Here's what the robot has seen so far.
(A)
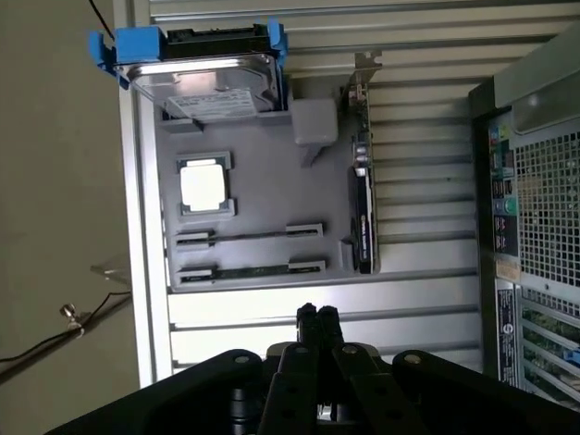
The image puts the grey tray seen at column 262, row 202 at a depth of 0.366 meters.
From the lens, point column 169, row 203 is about 0.365 meters away.
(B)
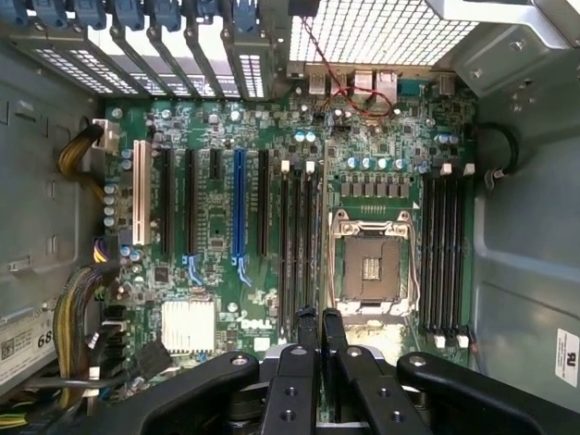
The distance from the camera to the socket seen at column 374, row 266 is 0.318 meters.
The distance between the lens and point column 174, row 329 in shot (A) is 0.384 meters.
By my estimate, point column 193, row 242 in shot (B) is 0.302 meters from the camera.
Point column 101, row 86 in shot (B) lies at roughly 0.279 meters from the camera.
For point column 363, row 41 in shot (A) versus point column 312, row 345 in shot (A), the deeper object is point column 363, row 41 in shot (A).
